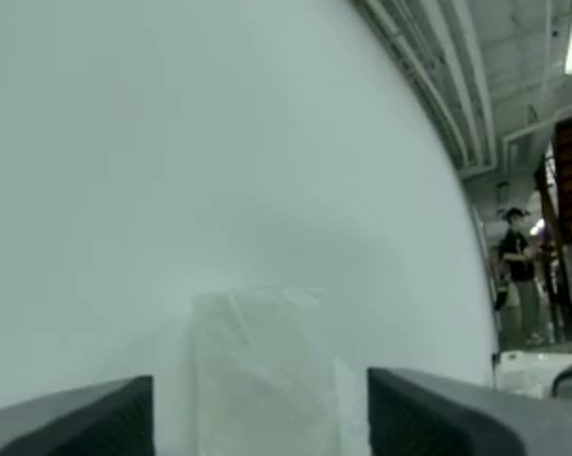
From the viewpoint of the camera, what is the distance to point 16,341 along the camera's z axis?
8.6cm

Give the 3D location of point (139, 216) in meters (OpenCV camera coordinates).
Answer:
(-0.086, -0.007, 0.154)

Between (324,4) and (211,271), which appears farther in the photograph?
(324,4)

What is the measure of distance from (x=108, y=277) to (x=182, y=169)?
93 mm

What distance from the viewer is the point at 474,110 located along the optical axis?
2.425 metres

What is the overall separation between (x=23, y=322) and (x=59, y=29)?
18.8 cm

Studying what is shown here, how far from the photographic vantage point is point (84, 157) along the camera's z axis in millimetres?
136

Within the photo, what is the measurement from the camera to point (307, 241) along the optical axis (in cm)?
29.3

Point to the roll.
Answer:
[273, 390]

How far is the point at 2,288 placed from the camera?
0.289 feet

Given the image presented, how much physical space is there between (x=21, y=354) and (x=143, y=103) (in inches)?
6.79

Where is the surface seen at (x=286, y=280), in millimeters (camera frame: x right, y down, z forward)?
(1, 47, 250)

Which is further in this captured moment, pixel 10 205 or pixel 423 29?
pixel 423 29

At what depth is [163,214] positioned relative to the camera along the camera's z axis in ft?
0.552

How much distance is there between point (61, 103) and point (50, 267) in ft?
0.325

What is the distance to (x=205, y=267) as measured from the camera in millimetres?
183

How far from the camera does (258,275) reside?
0.729ft

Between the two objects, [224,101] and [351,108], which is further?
[351,108]
